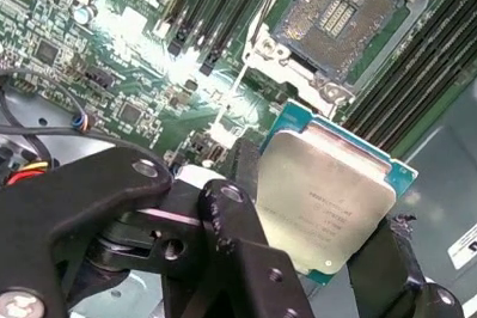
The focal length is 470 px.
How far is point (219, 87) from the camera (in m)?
0.293
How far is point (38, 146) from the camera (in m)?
0.296
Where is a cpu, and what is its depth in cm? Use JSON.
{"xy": [325, 189], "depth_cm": 14.1}
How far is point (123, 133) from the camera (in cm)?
31.2
